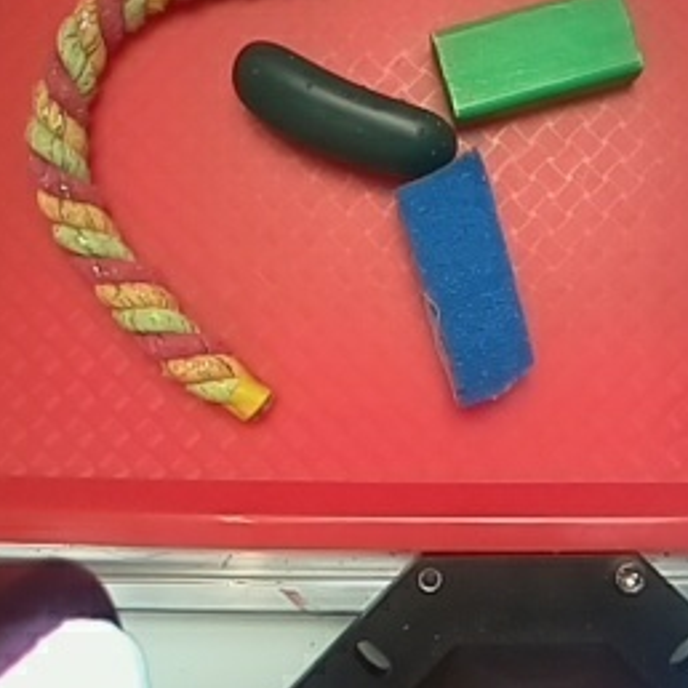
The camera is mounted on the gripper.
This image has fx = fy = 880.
In a horizontally flipped copy of this photo, which side would the sponge be on compared with the pickle, left or right?
left
Is the sponge most distant from the left or right edge of the photo?
left
If the picture were flipped upside down, would the green block @ (534, 52) be below the sponge?
yes
